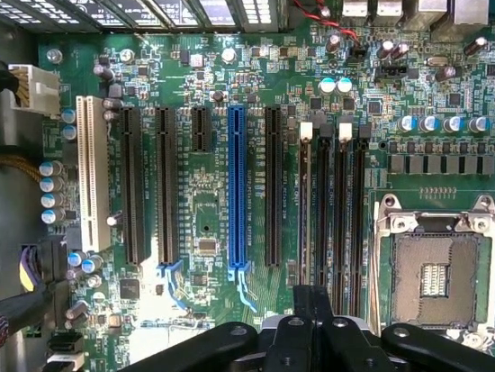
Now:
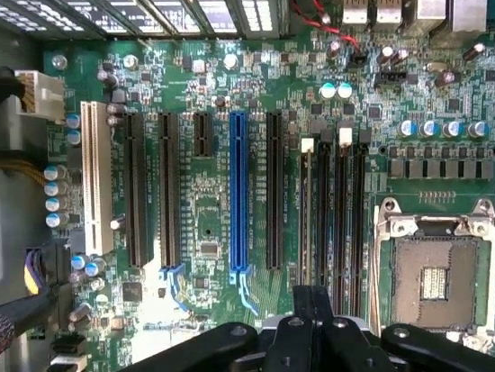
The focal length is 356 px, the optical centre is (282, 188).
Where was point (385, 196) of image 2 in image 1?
[385, 192]
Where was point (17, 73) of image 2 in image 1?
[11, 67]
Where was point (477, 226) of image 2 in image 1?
[478, 222]
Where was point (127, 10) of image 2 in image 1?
[123, 3]
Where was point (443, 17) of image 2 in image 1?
[444, 10]
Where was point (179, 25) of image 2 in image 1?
[176, 18]
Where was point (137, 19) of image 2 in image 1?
[133, 12]
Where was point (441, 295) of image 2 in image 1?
[441, 292]
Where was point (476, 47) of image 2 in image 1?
[478, 41]
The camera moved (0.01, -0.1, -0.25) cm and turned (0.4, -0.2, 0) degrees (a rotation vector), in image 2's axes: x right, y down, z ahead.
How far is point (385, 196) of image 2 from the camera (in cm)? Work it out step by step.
Match in image 1: (385, 192)
Lens distortion: small
With the camera's turn undone = (385, 192) rotated by (-0.4, 0.2, 0) degrees = (386, 194)
Parallax in y = 194 − 196 = -2 px, too small to triangulate
Depth ≈ 20.8 cm
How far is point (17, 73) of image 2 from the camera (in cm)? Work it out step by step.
Match in image 1: (11, 67)
Lens distortion: small
With the camera's turn undone = (11, 67) rotated by (-0.4, 0.2, 0) degrees = (14, 70)
Parallax in x = 14 − 17 = -3 px, too small to triangulate
Depth ≈ 18.2 cm
